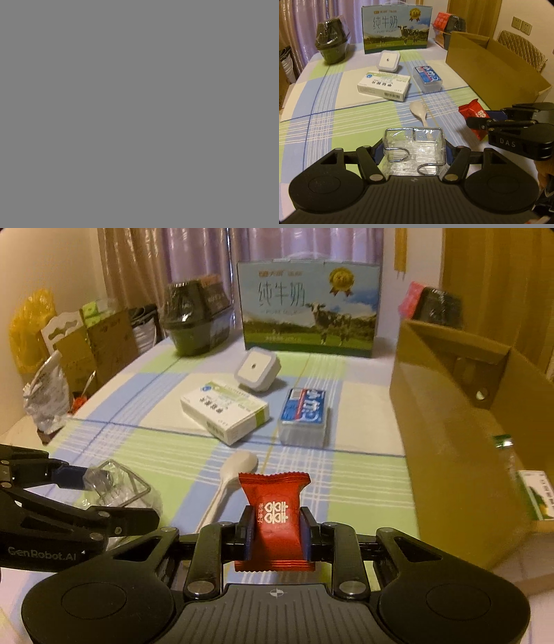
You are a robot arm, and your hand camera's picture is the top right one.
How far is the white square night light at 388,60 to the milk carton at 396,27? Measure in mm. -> 179 millimeters
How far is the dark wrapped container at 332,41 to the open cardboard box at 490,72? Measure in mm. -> 485 millimeters
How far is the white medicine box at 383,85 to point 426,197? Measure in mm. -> 273 millimeters
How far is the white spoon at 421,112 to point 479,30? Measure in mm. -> 852 millimeters
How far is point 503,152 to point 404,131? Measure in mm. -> 224 millimeters
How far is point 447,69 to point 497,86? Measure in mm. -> 197 millimeters
